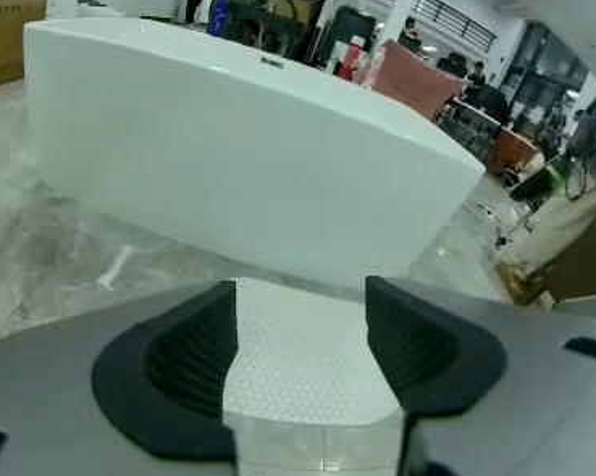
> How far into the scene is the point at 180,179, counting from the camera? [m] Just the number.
0.58
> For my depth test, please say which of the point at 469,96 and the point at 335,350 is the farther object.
point at 469,96
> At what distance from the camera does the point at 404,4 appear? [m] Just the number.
1.91
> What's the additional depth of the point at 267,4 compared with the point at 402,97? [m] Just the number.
0.86
